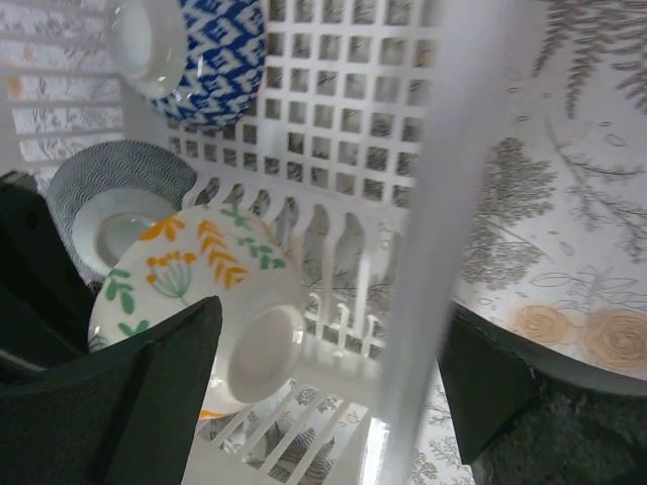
[INFO] lateral move to align with the orange flower located at (x=169, y=222): left 7.6 cm
[INFO] the blue-white bowl located at (x=192, y=55) horizontal side vs hand: left
[INFO] the orange flower located at (x=169, y=222) depth along approach from the jaw tips: 5.1 cm
[INFO] fingertips to the blue-white bowl located at (x=192, y=55) along approach axis: 15.5 cm
